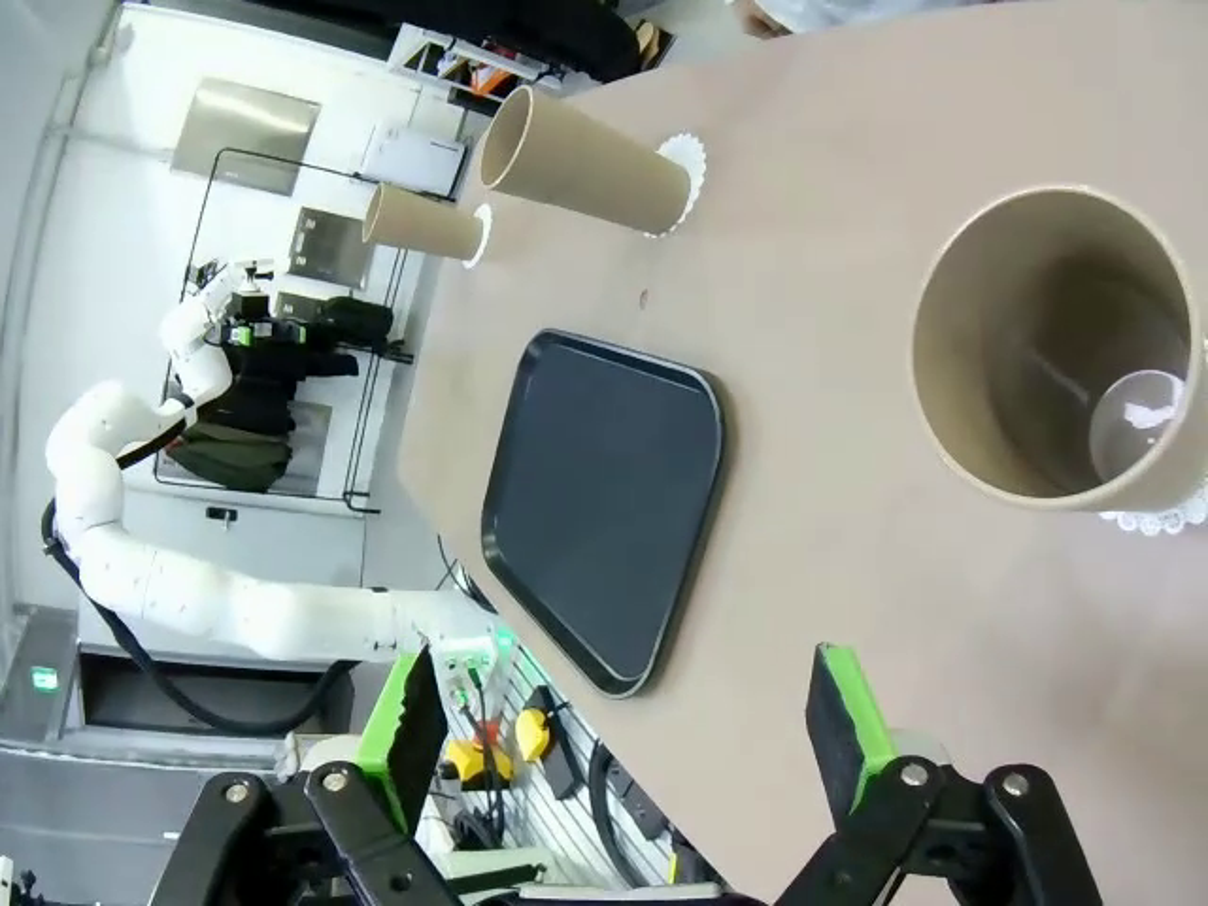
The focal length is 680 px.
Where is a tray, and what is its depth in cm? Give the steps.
Location: (606, 476)
Edges: (560, 647), (637, 353)
Size in the image = sqrt((637 - 560)^2 + (647 - 353)^2) = 304 px
Physical size: about 26.4 cm
Distance = focal length * physical size / size in the image = 680 * 26.4 / 304 = 59.1 cm
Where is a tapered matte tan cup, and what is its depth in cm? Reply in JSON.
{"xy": [548, 155], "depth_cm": 45.4}
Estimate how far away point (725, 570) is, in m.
0.45
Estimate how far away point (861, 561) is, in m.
0.37
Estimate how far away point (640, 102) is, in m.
0.62
